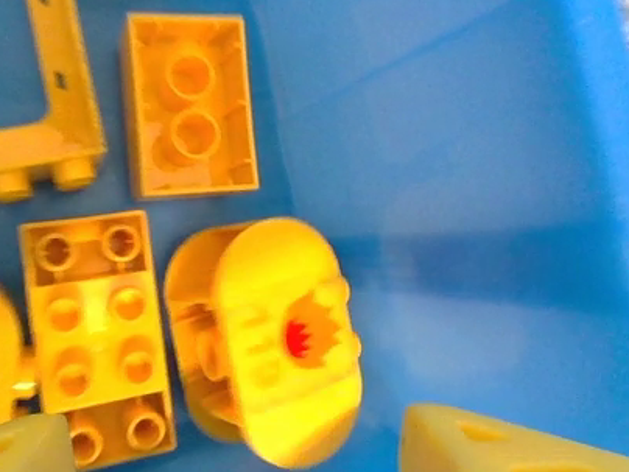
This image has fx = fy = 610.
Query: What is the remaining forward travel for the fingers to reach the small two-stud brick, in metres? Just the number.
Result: 0.090
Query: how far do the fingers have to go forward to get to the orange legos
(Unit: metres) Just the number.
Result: 0.055
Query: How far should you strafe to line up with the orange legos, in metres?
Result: left: 0.034
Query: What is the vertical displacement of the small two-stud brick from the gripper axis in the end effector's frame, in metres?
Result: up: 0.028
